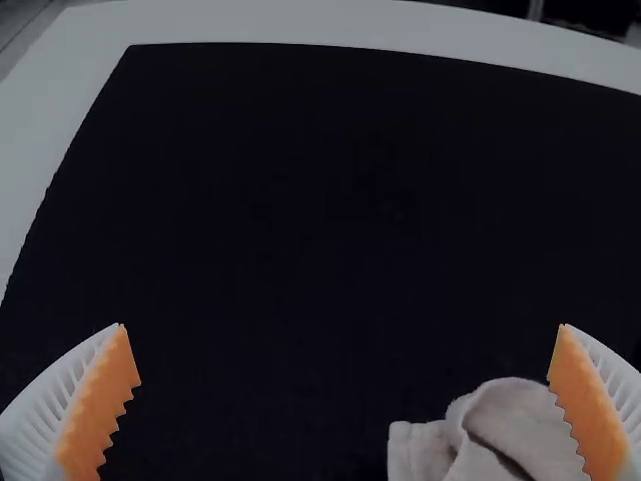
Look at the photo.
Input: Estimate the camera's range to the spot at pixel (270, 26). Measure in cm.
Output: about 77.1cm
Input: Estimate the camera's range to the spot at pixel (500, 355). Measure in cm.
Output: about 39.6cm
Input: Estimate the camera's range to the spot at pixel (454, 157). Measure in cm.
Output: about 55.8cm
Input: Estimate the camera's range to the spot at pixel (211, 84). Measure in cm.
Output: about 60.9cm
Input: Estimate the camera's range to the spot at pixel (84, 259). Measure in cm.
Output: about 41.0cm
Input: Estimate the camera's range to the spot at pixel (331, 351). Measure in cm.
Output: about 38.3cm
